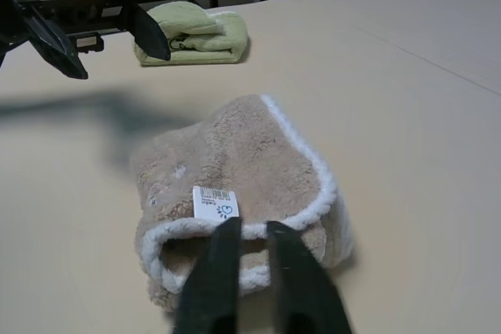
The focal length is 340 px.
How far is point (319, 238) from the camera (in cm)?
18.7
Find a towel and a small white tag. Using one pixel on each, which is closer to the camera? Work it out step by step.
Towel: at (201, 37), depth ≈ 49.8 cm
Small white tag: at (215, 204), depth ≈ 19.2 cm
Depths: 19.2 < 49.8
Answer: small white tag
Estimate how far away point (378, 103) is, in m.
0.390
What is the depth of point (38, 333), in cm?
20.5
